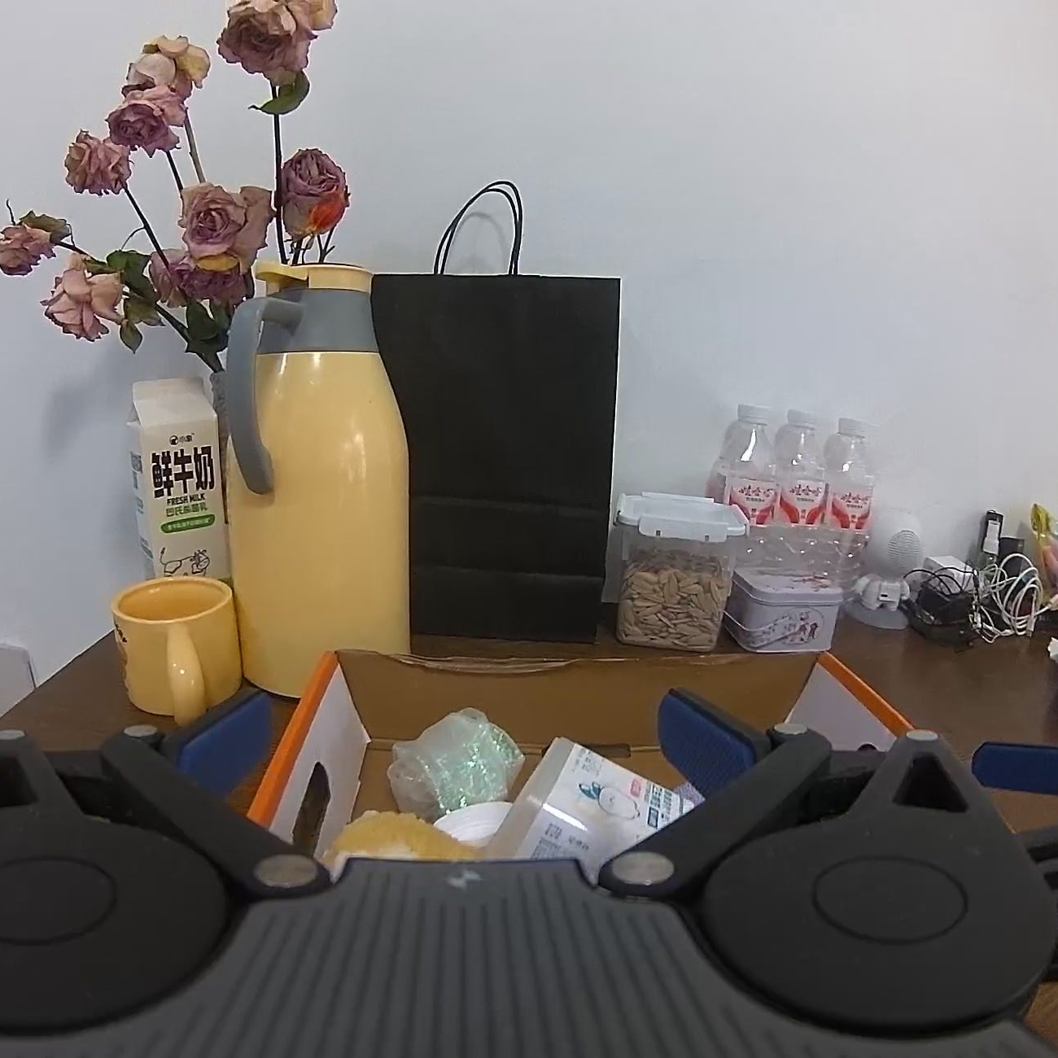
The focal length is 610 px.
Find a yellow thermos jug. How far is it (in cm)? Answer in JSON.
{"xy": [318, 442], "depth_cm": 38.9}
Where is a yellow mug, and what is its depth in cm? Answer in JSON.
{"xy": [174, 626], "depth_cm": 37.0}
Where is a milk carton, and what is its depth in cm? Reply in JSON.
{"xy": [174, 420], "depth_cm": 47.4}
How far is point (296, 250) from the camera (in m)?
0.403
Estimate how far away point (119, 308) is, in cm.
43.9
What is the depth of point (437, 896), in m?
0.055
